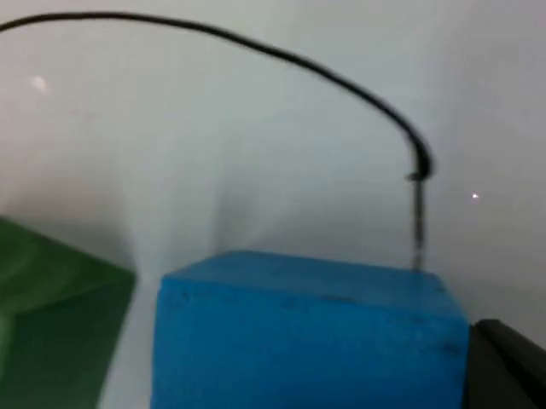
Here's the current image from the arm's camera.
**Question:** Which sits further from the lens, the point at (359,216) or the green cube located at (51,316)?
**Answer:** point at (359,216)

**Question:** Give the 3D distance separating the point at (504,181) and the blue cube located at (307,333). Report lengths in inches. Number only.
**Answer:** 2.6

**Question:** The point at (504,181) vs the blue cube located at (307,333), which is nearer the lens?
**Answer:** blue cube located at (307,333)

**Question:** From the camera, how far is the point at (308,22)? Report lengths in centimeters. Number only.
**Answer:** 13.3

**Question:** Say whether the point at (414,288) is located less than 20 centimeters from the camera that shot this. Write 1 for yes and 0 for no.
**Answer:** 1

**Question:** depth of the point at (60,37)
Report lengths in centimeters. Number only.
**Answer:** 14.5

